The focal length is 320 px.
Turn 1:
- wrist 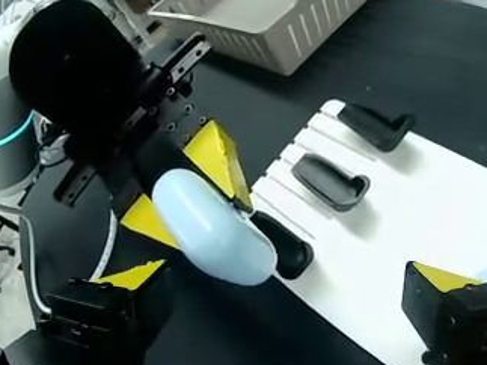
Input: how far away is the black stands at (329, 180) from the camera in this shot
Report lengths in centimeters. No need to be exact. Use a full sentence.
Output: In this image, the depth of the black stands at (329, 180) is roughly 22 cm.
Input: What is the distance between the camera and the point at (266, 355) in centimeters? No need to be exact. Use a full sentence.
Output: Seen from the camera, the point at (266, 355) lies at a depth of 22 cm.
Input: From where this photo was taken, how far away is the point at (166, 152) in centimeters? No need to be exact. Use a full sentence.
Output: The distance from the camera to the point at (166, 152) is 15 cm.
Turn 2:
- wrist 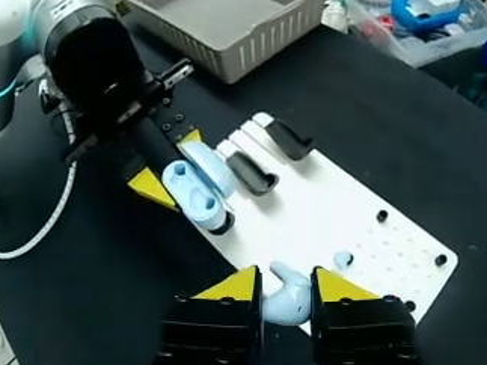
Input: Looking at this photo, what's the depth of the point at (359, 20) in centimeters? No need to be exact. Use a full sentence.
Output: The range from the camera to the point at (359, 20) is 63 cm.
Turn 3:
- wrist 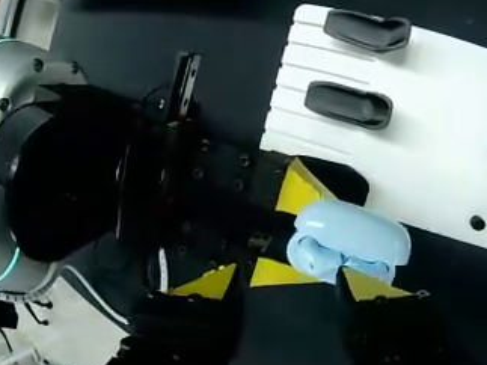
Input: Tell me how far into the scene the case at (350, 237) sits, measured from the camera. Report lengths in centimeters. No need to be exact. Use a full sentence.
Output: The case at (350, 237) sits 11 cm from the camera.
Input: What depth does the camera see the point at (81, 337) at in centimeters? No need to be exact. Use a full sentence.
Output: Seen from the camera, the point at (81, 337) lies at a depth of 214 cm.
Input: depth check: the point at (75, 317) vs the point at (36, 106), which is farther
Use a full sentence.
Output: Checking the point at (75, 317) against the point at (36, 106), the farther from the camera turns out to be the point at (75, 317).
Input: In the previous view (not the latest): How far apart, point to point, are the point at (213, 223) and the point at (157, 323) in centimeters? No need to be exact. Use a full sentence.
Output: distance from the point at (213, 223) to the point at (157, 323) is roughly 17 cm
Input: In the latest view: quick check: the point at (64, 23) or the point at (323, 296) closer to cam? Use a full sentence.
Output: Weighing the point at (64, 23) against the point at (323, 296) for camera distance, the nearer is the point at (323, 296).
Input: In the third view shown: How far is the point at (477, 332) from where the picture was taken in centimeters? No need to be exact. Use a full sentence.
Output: The point at (477, 332) lies at roughly 22 cm from the camera.
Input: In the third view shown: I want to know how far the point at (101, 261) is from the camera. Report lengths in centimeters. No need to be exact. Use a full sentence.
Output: In camera coordinates, the point at (101, 261) has a depth of 44 cm.
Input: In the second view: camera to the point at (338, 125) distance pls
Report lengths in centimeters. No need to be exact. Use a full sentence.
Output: Looking through the camera, the point at (338, 125) is about 39 cm away.
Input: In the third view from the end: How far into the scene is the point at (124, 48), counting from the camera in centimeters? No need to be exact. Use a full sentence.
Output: The camera sees the point at (124, 48) at a depth of 17 cm.
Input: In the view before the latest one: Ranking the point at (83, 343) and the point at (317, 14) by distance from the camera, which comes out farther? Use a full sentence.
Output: Measured from the camera, the farther of the point at (83, 343) and the point at (317, 14) is the point at (317, 14).
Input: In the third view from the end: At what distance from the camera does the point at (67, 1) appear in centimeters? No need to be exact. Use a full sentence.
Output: From the lens, the point at (67, 1) is about 13 cm away.
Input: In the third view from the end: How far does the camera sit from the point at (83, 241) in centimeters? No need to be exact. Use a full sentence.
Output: Seen from the camera, the point at (83, 241) lies at a depth of 39 cm.
